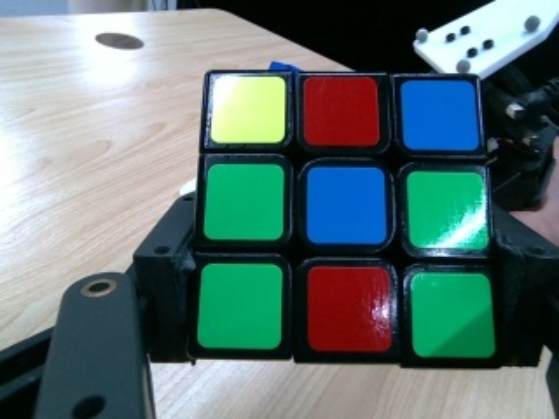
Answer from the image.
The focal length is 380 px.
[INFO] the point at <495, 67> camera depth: 16.7 centimeters.
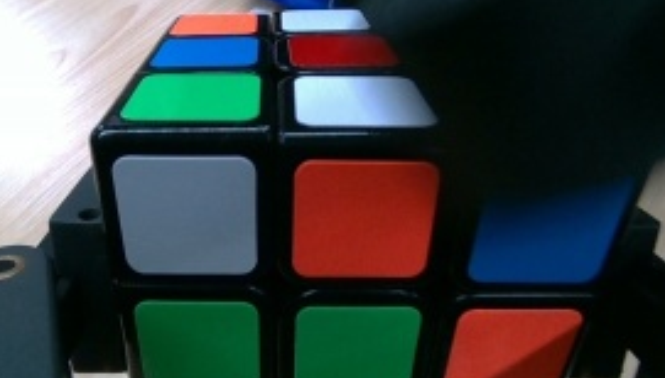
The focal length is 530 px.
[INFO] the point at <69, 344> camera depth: 7.5 centimeters.
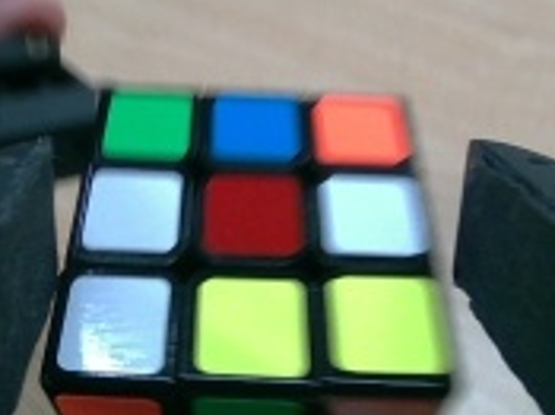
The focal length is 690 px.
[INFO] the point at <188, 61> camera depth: 33.8 centimeters.
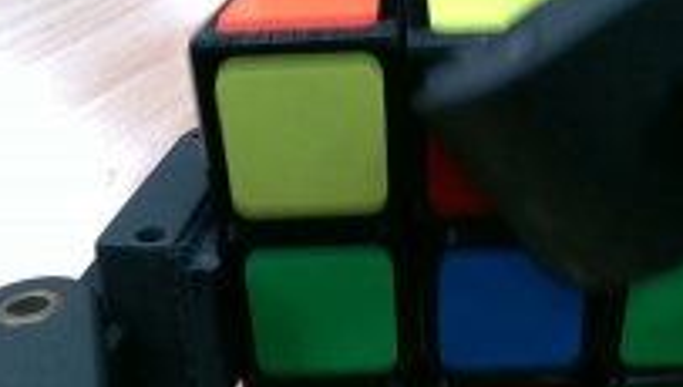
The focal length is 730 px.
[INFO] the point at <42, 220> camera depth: 27.4 centimeters.
